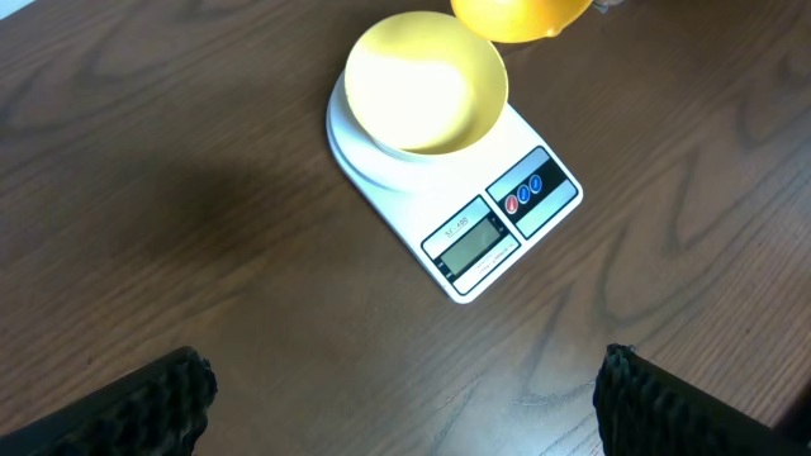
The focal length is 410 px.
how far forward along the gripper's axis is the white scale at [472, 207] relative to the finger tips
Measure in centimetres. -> 24.6 cm
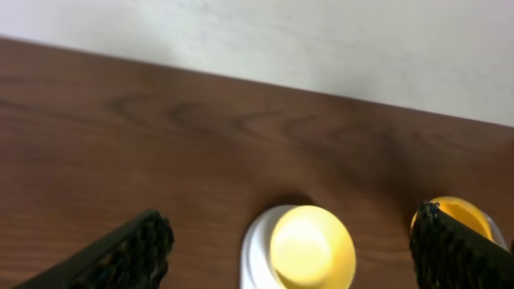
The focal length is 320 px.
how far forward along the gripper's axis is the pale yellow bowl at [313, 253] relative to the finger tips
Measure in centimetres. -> 24.4 cm
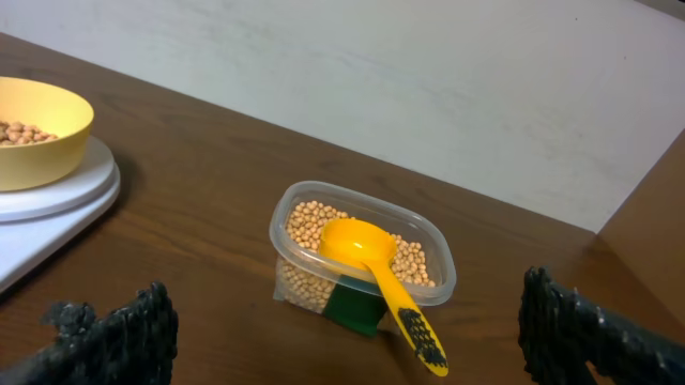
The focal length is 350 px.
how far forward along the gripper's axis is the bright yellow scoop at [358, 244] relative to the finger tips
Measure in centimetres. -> 18.6 cm
